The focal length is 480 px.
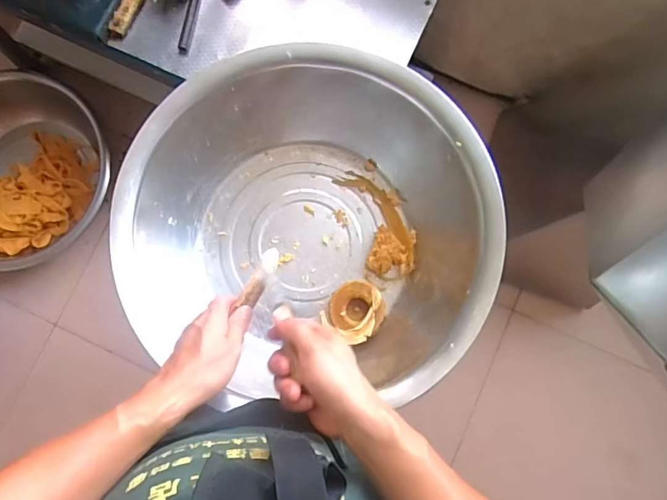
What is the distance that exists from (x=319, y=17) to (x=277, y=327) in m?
0.776

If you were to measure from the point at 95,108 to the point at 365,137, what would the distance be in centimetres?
105.1

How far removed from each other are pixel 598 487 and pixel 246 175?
4.561 feet

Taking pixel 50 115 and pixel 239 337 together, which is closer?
pixel 239 337

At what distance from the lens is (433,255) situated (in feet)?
2.231

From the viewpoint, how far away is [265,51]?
0.602 m

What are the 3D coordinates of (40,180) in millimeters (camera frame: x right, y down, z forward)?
(-833, -198, 1312)

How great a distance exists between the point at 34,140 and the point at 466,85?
1264mm

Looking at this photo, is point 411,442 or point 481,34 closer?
point 411,442

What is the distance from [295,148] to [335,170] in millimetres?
70

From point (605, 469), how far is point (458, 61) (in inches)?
47.91

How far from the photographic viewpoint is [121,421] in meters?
0.383

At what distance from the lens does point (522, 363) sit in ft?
4.829

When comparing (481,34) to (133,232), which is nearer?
(133,232)

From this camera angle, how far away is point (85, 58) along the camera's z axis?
1.328 meters

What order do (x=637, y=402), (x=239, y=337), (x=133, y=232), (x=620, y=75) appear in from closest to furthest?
1. (x=239, y=337)
2. (x=133, y=232)
3. (x=620, y=75)
4. (x=637, y=402)

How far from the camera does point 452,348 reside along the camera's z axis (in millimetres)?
566

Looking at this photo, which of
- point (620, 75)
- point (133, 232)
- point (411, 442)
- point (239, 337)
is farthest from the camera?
point (620, 75)

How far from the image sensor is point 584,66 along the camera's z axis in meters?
1.252

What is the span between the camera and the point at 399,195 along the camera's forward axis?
72.8 cm

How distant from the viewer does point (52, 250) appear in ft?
4.314

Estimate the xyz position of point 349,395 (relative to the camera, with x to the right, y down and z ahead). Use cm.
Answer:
(1.3, 12.2, 40.9)

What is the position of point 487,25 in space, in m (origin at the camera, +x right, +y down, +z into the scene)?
(0.385, -0.568, 1.257)
